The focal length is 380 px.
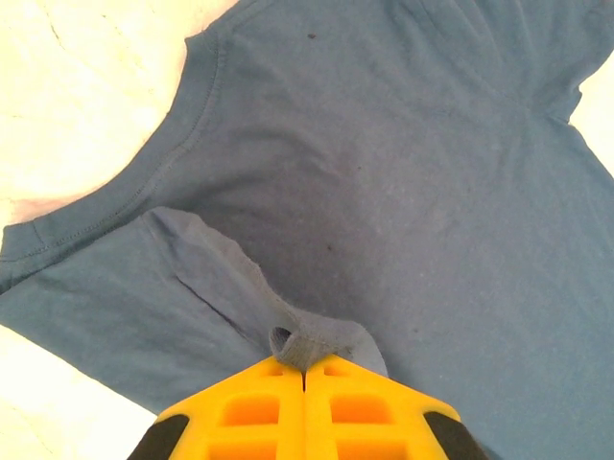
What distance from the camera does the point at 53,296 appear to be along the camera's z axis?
0.223 metres

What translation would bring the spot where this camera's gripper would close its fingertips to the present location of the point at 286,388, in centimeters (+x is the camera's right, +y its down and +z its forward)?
(-0.4, -0.5, -2.2)

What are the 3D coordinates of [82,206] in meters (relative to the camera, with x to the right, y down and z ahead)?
(-0.132, -0.015, 0.226)

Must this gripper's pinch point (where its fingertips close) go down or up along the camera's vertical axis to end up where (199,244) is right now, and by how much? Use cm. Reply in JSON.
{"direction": "up", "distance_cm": 2.7}

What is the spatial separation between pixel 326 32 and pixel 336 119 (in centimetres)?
6.0

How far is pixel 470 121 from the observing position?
0.939 ft

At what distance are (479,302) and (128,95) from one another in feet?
0.947

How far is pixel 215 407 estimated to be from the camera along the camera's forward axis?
6.6 cm

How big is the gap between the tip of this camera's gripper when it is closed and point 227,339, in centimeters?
16.5

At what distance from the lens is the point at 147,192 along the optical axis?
0.234 m

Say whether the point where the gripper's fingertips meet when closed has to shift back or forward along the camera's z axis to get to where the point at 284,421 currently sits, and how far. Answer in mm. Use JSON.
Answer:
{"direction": "back", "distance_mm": 31}

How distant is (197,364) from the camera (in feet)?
0.798

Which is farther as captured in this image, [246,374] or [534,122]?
[534,122]

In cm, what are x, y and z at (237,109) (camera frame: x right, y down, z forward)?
(-4.2, -8.0, 24.6)

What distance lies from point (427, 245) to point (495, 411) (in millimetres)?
148

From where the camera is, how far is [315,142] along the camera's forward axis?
0.258 metres

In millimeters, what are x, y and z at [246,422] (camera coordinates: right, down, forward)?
(-11, 37, 72)

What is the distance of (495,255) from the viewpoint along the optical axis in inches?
11.59

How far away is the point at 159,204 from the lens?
236 mm

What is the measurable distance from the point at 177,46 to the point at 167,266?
0.459ft

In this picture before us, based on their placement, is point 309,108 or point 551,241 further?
point 551,241

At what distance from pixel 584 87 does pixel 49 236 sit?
41.6cm

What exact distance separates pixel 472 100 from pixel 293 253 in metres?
0.181

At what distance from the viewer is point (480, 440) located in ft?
0.968

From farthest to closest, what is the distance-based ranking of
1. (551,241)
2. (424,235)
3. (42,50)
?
(551,241), (424,235), (42,50)

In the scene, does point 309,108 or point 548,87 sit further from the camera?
point 548,87

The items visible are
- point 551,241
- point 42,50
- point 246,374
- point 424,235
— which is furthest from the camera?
point 551,241
